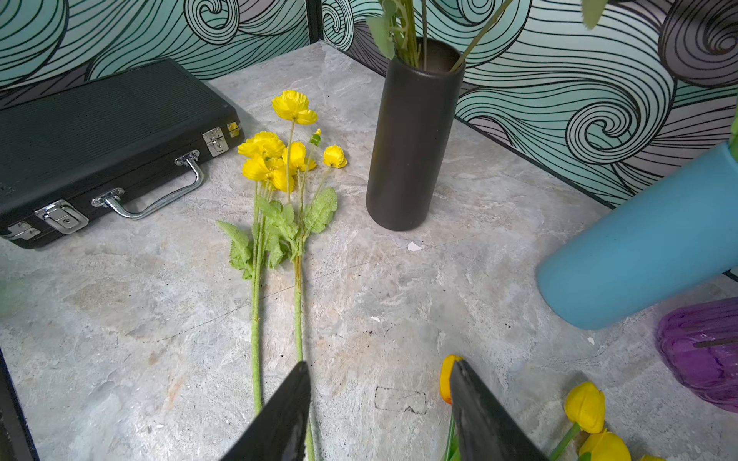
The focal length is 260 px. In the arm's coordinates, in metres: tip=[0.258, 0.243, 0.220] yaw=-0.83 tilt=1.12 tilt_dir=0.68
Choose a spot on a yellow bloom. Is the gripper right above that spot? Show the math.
Yellow bloom: at (290, 104)
Where the gripper would land: (351, 415)
Offset right in the picture ≈ -0.123 m
Offset up in the picture ≈ 0.366 m
Picture right, in the arm's axes = (cos(yaw), sin(yaw)) = (cos(-0.83), sin(-0.83)) = (0.675, -0.738)
Picture up, in the arm's axes = (-sin(yaw), cos(yaw)) = (0.738, 0.675)
Move = offset right * picture right + offset up * picture up = -0.123 * (0.675, -0.738) + 0.366 * (0.738, 0.675) = (0.187, 0.338) m
Goal = tip + move = (0.258, 0.243) + (0.187, 0.338) = (0.445, 0.581) m
Distance to move = sqrt(0.187^2 + 0.338^2) = 0.386 m
Lined up (within 0.02 m)? 0.386 >= 0.02, so no
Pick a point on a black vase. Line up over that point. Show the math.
Black vase: at (421, 93)
Where the gripper would land: (351, 415)
Offset right in the picture ≈ 0.041 m
Offset up in the picture ≈ 0.221 m
Picture right, in the arm's axes = (cos(yaw), sin(yaw)) = (cos(-0.83), sin(-0.83)) = (0.675, -0.738)
Picture up, in the arm's axes = (-sin(yaw), cos(yaw)) = (0.738, 0.675)
Move = offset right * picture right + offset up * picture up = 0.041 * (0.675, -0.738) + 0.221 * (0.738, 0.675) = (0.191, 0.119) m
Goal = tip + move = (0.258, 0.243) + (0.191, 0.119) = (0.449, 0.362) m
Distance to move = sqrt(0.191^2 + 0.119^2) = 0.225 m
Lined up already (within 0.02 m)? 0.225 >= 0.02, so no
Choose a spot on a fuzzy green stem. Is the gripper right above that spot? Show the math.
Fuzzy green stem: at (575, 429)
Where the gripper would land: (351, 415)
Offset right in the picture ≈ 0.230 m
Offset up in the picture ≈ -0.009 m
Picture right, in the arm's axes = (cos(yaw), sin(yaw)) = (cos(-0.83), sin(-0.83)) = (0.675, -0.738)
Picture up, in the arm's axes = (-sin(yaw), cos(yaw)) = (0.738, 0.675)
Move = offset right * picture right + offset up * picture up = 0.230 * (0.675, -0.738) + (-0.009) * (0.738, 0.675) = (0.149, -0.176) m
Goal = tip + move = (0.258, 0.243) + (0.149, -0.176) = (0.407, 0.067) m
Distance to move = sqrt(0.149^2 + (-0.176)^2) = 0.231 m
Lined up (within 0.02 m)? 0.231 >= 0.02, so no
